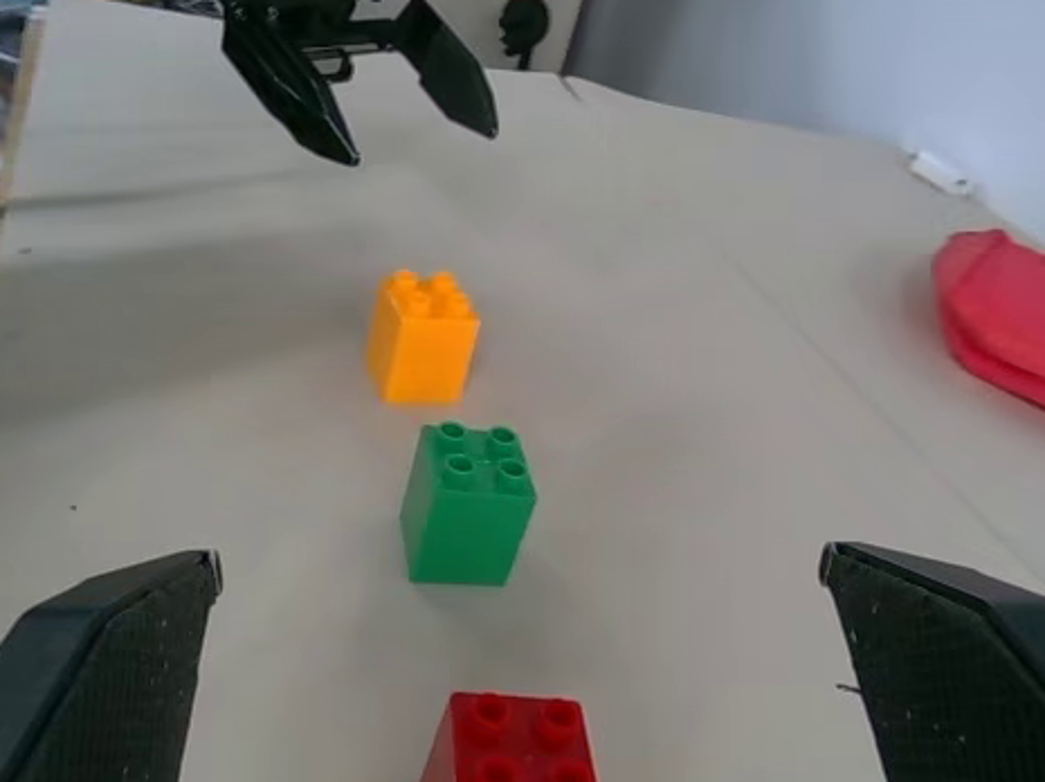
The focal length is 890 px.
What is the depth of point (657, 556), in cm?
30.6
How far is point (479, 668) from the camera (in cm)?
25.2
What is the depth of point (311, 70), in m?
0.366
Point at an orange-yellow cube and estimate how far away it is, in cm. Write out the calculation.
Position in the image: (425, 324)
Edges: (418, 403), (428, 282)
Size in the image = √((428 - 418)² + (403 - 282)²) = 121 px
Physical size ≈ 4.5 cm
Distance = focal length · physical size / size in the image = 890 · 4.5 / 121 = 33.1 cm
